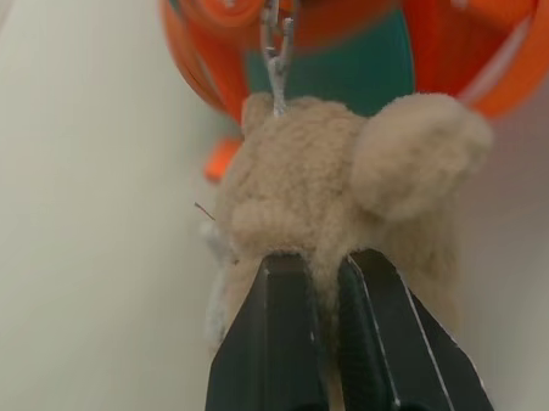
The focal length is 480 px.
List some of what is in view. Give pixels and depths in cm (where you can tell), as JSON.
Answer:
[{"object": "tan plush toy", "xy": [351, 192], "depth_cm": 9.4}, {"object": "metal clip", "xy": [278, 21]}]

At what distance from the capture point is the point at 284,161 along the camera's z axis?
104 mm

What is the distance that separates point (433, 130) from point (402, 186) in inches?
0.44

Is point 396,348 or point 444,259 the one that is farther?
point 444,259

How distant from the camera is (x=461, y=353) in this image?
64 mm

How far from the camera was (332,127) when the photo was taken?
106 mm

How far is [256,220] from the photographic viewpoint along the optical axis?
0.10 metres

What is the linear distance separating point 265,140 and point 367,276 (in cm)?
4.5

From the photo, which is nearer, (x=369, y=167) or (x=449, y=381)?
(x=449, y=381)

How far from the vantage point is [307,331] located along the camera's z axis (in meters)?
0.07

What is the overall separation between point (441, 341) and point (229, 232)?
5.1 centimetres

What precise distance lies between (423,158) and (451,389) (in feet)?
0.13

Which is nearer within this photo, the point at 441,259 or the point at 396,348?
the point at 396,348

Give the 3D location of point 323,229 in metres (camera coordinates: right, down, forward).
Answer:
(0.009, 0.005, 0.093)

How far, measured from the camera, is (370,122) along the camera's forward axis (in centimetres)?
9.5

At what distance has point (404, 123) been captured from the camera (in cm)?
8.7

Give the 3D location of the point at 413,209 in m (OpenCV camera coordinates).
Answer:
(0.026, 0.001, 0.091)

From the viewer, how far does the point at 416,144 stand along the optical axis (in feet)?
0.28
